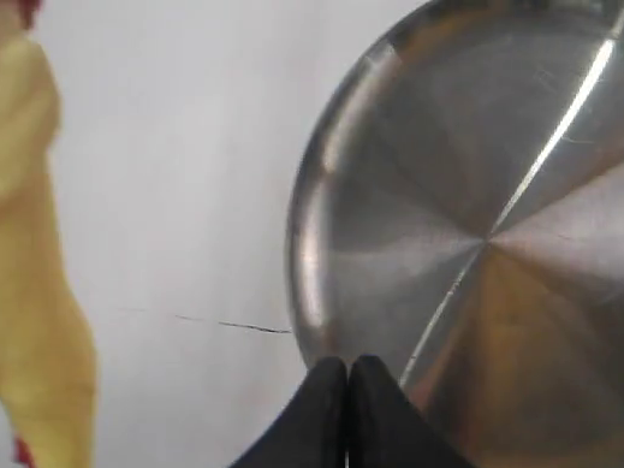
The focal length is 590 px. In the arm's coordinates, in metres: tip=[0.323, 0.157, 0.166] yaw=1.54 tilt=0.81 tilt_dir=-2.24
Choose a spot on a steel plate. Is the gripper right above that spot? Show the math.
Steel plate: at (505, 225)
Spot straight below the gripper: (608, 376)
Error right in the image: about -0.048 m
Error up in the image: about 0.073 m
Image right, in the arm's axes = (cos(yaw), sin(yaw)) = (cos(1.54), sin(1.54)) = (0.031, 1.000)
Image up, in the arm's axes = (-sin(yaw), cos(yaw)) = (-1.000, 0.031)
Move = error right * image right + error up * image up = -0.048 * (0.031, 1.000) + 0.073 * (-1.000, 0.031) = (-0.074, -0.046) m
Target = tip + move = (0.323, 0.157) + (-0.074, -0.046) = (0.249, 0.111) m
Length of the move = sqrt((-0.074)^2 + (-0.046)^2) = 0.087 m
Lined up (within 0.02 m)? 0.087 >= 0.02, so no
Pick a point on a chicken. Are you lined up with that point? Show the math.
Chicken: at (24, 354)
Spot straight below the gripper: (608, 376)
Error right in the image: about -0.144 m
Error up in the image: about 0.010 m
Image right, in the arm's axes = (cos(yaw), sin(yaw)) = (cos(1.54), sin(1.54)) = (0.031, 1.000)
Image up, in the arm's axes = (-sin(yaw), cos(yaw)) = (-1.000, 0.031)
Move = error right * image right + error up * image up = -0.144 * (0.031, 1.000) + 0.010 * (-1.000, 0.031) = (-0.014, -0.144) m
Target = tip + move = (0.323, 0.157) + (-0.014, -0.144) = (0.309, 0.013) m
Length of the move = sqrt((-0.014)^2 + (-0.144)^2) = 0.145 m
Lined up (within 0.02 m)? 0.145 >= 0.02, so no
